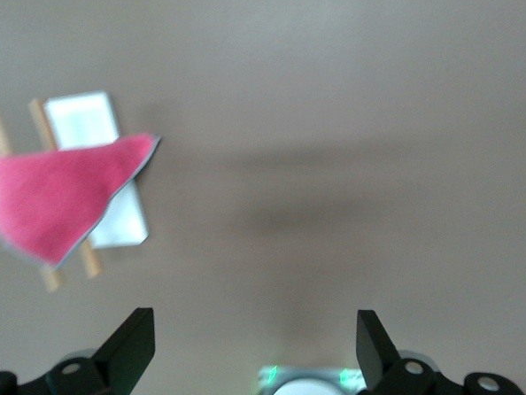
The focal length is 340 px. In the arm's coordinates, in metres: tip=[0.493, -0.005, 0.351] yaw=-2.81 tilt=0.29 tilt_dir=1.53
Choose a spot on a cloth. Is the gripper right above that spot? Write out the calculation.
Cloth: pixel (52, 195)
Where the gripper would land: (297, 143)
Error right in the image ≈ -0.294 m
Error up in the image ≈ -0.035 m
Image right, in the arm's axes = (cos(yaw), sin(yaw)) = (cos(-2.81), sin(-2.81)) = (-0.946, -0.326)
Image up, in the arm's axes = (-sin(yaw), cos(yaw)) = (0.326, -0.946)
Move = error right × image right + error up × image up = -0.294 × (-0.946, -0.326) + (-0.035) × (0.326, -0.946) = (0.267, 0.129) m
New position = tip + move = (0.493, -0.005) + (0.267, 0.129) = (0.760, 0.124) m
Length of the move = √(0.267² + 0.129²) = 0.297 m
Lined up (within 0.02 m)? 0.297 ≥ 0.02, so no
